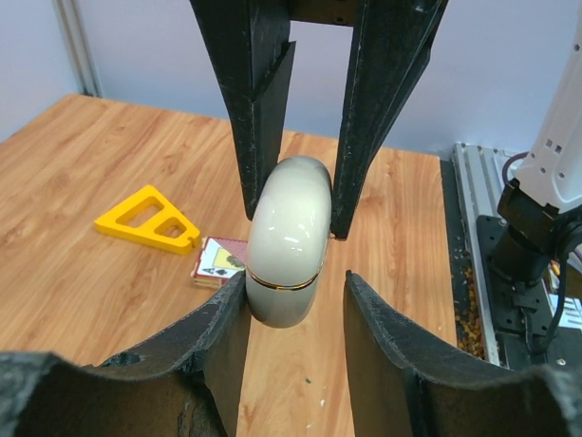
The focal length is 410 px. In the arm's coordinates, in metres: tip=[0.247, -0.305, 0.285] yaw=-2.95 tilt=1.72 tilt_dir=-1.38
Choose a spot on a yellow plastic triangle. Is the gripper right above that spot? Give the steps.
Yellow plastic triangle: pixel (144, 235)
Going straight down, the gripper lands at: (297, 279)
Offset right in the picture ~ -0.185 m
Offset up in the picture ~ 0.277 m
Picture right, in the arm's axes = (cos(yaw), sin(yaw)) = (cos(-2.95), sin(-2.95)) = (-0.982, -0.190)
Picture up, in the arm's axes = (-sin(yaw), cos(yaw)) = (0.190, -0.982)
Move = offset right * picture right + offset up * picture up = -0.185 * (-0.982, -0.190) + 0.277 * (0.190, -0.982) = (0.234, -0.237) m
Goal = tip + move = (0.247, -0.305) + (0.234, -0.237) = (0.481, -0.542) m
Distance to move = sqrt(0.234**2 + (-0.237)**2) = 0.333 m
Lined up (within 0.02 m)? 0.333 >= 0.02, so no
